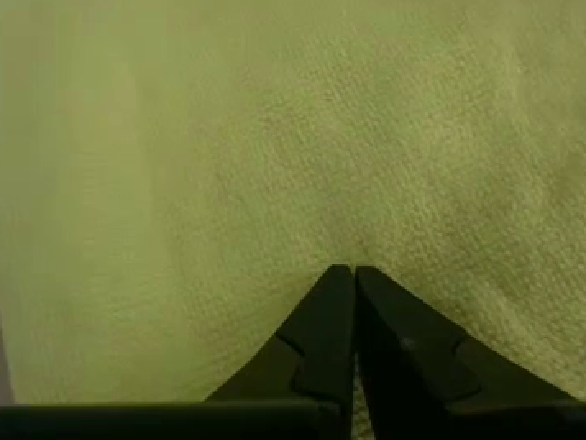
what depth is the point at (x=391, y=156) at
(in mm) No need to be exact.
~110 millimeters
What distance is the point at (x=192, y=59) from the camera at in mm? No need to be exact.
~128 millimeters
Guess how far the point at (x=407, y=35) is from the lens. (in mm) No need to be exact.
~118 millimeters
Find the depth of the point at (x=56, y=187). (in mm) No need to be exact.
~122 millimeters
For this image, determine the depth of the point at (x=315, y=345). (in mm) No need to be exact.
~71 millimeters
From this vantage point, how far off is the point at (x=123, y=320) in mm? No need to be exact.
~112 millimeters
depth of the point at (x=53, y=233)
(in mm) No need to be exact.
~119 millimeters
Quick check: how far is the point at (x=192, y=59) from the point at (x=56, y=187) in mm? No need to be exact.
~43 millimeters
